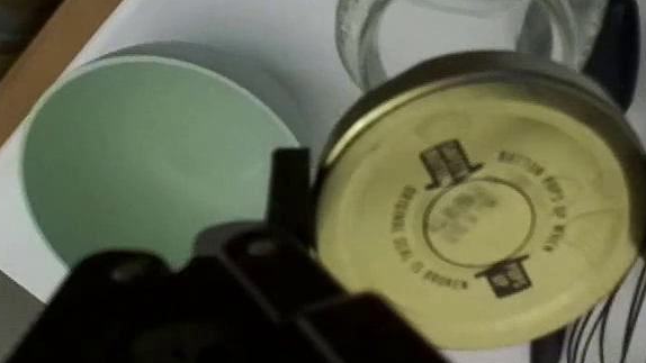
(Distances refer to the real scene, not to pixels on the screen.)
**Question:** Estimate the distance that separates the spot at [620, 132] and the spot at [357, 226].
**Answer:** 53 millimeters

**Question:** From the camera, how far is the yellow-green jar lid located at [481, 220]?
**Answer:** Somewhere near 161 millimeters.

